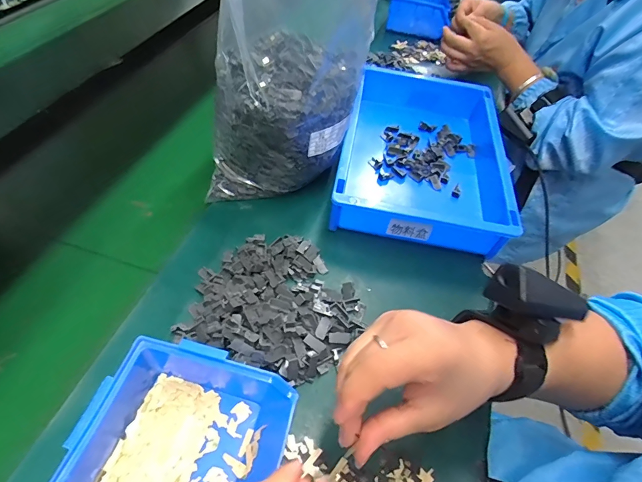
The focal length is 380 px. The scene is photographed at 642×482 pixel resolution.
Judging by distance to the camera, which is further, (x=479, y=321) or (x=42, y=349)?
(x=42, y=349)

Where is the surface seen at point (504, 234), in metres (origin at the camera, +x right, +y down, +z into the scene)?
(0.197, -0.007, 0.409)

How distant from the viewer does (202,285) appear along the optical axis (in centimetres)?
39.7

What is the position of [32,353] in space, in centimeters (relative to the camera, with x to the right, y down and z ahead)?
(-27.6, 10.8, 36.3)

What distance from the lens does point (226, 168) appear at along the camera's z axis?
1.569ft

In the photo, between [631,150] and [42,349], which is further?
[631,150]

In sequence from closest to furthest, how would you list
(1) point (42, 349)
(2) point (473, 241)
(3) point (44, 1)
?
(1) point (42, 349), (2) point (473, 241), (3) point (44, 1)

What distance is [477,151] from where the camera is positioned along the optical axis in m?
0.576

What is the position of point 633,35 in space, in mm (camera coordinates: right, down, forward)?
(423, -278, 514)

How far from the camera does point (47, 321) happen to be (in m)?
0.384

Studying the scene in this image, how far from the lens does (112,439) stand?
30.1 cm

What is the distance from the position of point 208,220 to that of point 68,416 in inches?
9.37

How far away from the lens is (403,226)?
0.443 m

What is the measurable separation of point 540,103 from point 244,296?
1.912 ft

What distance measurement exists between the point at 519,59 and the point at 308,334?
0.594 metres

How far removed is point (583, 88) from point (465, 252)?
36.7 cm

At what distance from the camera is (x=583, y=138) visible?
1.842 feet

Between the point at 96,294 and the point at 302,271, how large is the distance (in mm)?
220

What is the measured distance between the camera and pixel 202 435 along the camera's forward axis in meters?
0.315

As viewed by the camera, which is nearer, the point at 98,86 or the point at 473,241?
the point at 473,241

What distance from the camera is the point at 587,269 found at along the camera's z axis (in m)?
1.482

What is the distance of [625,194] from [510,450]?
607 mm

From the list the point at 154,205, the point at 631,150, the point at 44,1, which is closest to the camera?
the point at 154,205
